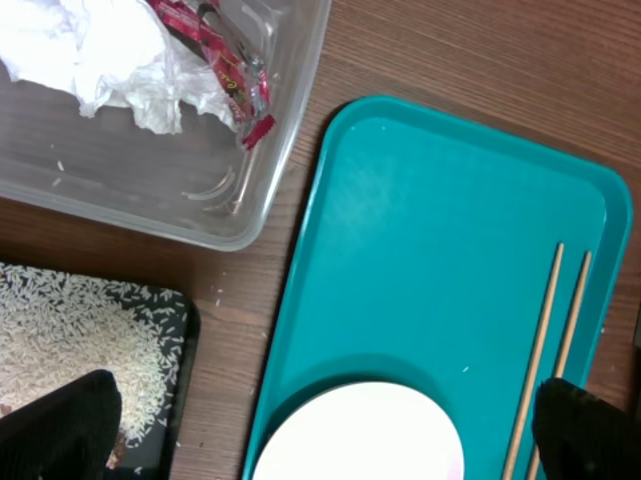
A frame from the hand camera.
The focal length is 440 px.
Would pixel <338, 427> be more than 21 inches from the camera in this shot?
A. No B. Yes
A
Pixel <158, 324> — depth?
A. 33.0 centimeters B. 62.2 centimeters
A
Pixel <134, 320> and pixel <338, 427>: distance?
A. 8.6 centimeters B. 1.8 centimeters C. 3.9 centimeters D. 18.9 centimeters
D
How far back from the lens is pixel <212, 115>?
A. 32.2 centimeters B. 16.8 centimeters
A
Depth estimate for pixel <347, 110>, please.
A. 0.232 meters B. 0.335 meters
B
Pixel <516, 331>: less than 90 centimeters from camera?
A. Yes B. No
A
